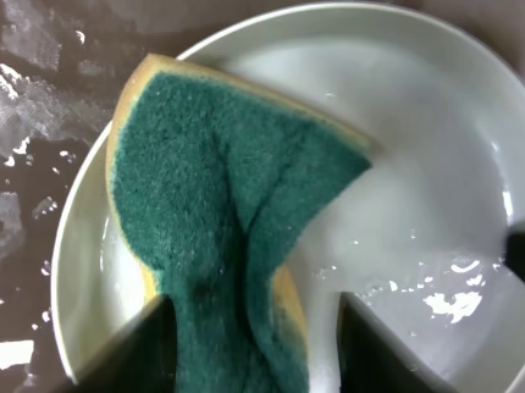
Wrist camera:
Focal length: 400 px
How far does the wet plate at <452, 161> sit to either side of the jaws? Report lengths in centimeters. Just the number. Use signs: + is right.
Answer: +7.9
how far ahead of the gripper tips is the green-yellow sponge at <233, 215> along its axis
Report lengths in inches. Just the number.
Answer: 1.2
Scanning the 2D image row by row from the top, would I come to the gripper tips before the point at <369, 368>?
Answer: yes
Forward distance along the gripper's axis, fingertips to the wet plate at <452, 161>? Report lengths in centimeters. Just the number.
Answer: 7.5
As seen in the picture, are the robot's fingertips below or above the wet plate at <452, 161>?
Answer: below
